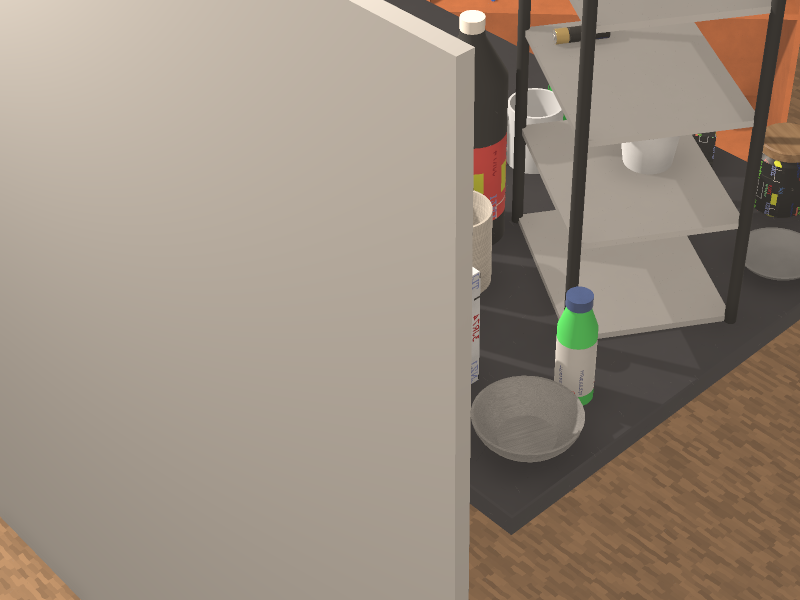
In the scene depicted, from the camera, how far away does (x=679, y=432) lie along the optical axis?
290.4 cm

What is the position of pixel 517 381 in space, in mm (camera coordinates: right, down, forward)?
(131, 91, 1705)

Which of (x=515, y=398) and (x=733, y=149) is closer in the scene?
(x=515, y=398)

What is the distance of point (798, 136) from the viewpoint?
194.6 cm

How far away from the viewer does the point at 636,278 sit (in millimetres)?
1881

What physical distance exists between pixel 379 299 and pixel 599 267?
55.9 cm

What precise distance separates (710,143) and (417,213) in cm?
83.9

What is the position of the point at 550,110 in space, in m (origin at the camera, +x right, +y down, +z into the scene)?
(0.205, -0.259, 2.081)

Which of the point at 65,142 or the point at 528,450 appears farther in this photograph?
the point at 65,142

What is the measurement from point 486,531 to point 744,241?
1116 mm

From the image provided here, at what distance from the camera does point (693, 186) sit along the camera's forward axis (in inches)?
70.54

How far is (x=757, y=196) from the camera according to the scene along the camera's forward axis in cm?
197.8

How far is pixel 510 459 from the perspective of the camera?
1636 millimetres

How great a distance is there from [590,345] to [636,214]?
0.182 meters

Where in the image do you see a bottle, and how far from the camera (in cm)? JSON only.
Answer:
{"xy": [577, 344], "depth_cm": 166.0}

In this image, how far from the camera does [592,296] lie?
1.643 metres

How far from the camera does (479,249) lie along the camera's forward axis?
1832 millimetres

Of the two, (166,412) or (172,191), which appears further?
(166,412)
